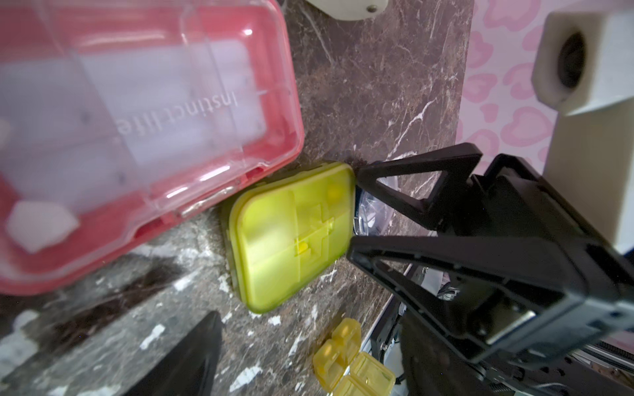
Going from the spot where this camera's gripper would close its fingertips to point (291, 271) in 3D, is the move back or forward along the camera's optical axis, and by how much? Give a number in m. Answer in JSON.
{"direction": "forward", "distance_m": 0.037}

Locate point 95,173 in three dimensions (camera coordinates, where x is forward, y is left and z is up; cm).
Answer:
(7.3, 7.0, 0.7)

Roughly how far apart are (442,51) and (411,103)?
10.6 centimetres

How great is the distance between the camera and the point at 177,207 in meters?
0.083

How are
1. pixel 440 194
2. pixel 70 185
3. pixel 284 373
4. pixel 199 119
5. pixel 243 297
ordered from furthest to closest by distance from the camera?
1. pixel 284 373
2. pixel 440 194
3. pixel 243 297
4. pixel 199 119
5. pixel 70 185

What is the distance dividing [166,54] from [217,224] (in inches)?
2.83

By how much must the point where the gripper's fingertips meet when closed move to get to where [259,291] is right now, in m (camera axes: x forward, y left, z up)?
(0.023, 0.027, 0.003)

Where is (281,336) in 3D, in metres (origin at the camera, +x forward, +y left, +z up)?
(0.175, 0.022, -0.103)

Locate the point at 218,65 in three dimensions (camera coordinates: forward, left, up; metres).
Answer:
(0.094, 0.038, 0.053)

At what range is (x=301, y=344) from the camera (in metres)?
0.198

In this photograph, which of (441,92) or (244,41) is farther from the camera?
(441,92)

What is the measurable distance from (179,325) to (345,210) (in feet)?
0.384

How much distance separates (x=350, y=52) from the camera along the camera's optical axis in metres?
0.164

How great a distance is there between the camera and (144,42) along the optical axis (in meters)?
0.074

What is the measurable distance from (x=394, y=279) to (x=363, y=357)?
17.9 cm

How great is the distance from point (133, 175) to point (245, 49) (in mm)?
67

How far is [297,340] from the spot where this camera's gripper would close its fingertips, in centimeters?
11.7

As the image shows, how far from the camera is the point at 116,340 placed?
94 millimetres

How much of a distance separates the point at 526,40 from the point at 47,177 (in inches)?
23.87

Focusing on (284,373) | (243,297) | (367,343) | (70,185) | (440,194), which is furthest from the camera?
(367,343)

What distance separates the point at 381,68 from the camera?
7.82 inches

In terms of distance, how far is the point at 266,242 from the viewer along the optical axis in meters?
0.116

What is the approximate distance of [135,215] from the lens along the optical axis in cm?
7.6

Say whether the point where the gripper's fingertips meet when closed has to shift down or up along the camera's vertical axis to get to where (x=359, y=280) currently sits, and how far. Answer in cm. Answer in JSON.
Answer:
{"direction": "down", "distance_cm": 4.1}

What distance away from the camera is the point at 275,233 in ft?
0.390

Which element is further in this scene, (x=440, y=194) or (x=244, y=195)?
(x=440, y=194)

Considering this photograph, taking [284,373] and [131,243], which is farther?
[284,373]
